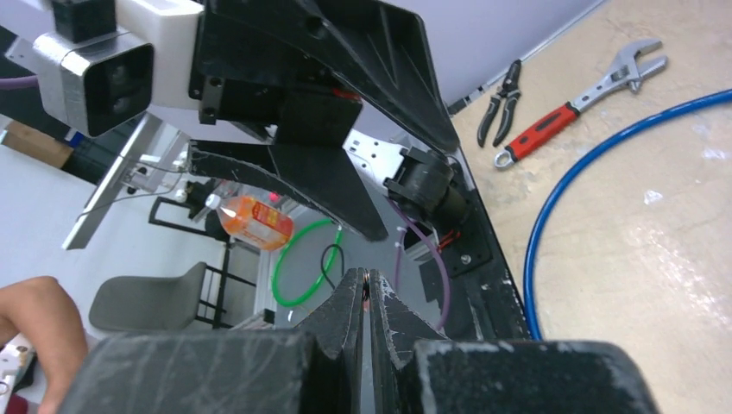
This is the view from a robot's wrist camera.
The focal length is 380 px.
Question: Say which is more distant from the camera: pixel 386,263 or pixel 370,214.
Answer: pixel 386,263

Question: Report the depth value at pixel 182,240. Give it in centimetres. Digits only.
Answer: 274.8

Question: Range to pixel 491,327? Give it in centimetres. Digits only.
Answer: 47.1

